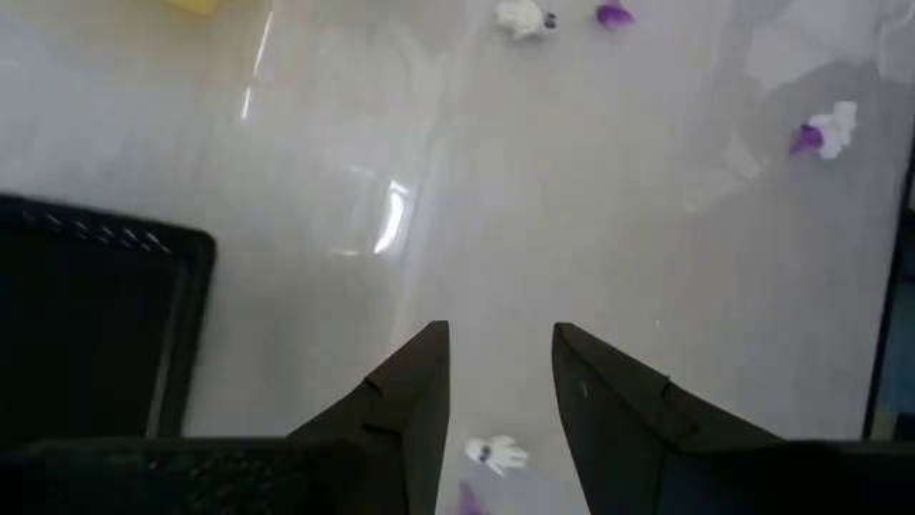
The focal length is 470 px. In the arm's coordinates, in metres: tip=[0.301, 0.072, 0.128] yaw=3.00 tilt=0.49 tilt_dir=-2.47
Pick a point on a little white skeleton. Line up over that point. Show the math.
Little white skeleton: at (496, 451)
Where the gripper would land: (391, 300)
Error right in the picture ≈ 0.058 m
Error up in the picture ≈ -0.084 m
Picture right, in the arm's axes = (cos(yaw), sin(yaw)) = (cos(3.00), sin(3.00)) = (-0.990, 0.141)
Picture up, in the arm's axes = (-sin(yaw), cos(yaw)) = (-0.141, -0.990)
Move = error right × picture right + error up × picture up = 0.058 × (-0.990, 0.141) + (-0.084) × (-0.141, -0.990) = (-0.046, 0.091) m
Goal = tip + move = (0.301, 0.072) + (-0.046, 0.091) = (0.255, 0.163) m
Length of the move = √((-0.046)² + 0.091²) = 0.102 m
Lined up before moving (within 0.02 m)? 0.102 ≥ 0.02, so no
